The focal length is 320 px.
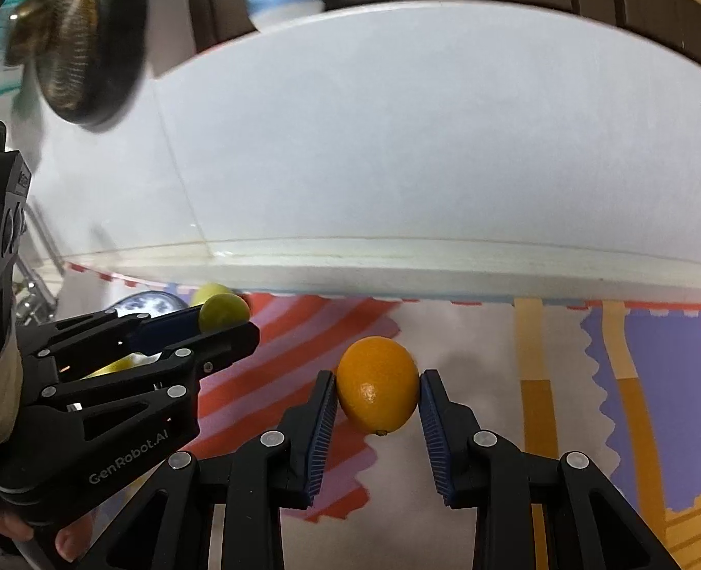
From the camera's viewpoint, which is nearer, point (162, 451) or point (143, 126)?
point (162, 451)

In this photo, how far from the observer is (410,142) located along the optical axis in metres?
0.20

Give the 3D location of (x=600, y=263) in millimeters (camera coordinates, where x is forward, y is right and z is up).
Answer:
(208, 211, 21)

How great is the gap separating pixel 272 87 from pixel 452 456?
243mm

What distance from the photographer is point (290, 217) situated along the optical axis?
0.892 ft

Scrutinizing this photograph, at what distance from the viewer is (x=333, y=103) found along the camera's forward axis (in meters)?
0.20

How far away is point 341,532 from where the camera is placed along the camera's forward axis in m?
0.14

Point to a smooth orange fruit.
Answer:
[378,391]

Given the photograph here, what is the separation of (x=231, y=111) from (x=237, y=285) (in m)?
0.18

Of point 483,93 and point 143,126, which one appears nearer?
point 483,93

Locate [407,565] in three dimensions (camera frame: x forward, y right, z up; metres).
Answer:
(0.122, 0.027, -0.155)

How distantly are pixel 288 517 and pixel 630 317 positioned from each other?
31.5 centimetres

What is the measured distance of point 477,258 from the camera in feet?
0.80

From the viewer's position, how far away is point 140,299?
0.35 metres

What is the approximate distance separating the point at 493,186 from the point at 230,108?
21.4cm

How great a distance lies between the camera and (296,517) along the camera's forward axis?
0.506 ft

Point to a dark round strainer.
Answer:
(80, 27)

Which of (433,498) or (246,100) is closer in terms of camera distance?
(433,498)

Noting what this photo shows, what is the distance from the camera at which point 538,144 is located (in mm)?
174
